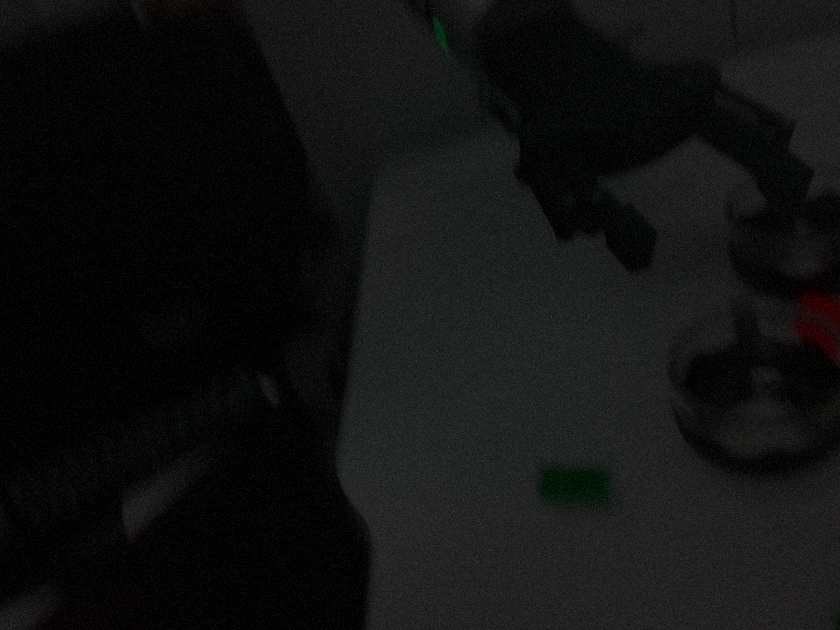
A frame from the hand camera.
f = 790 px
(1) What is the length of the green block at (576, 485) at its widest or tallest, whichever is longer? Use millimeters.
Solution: about 34 mm
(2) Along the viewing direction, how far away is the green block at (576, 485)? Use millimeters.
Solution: about 377 mm
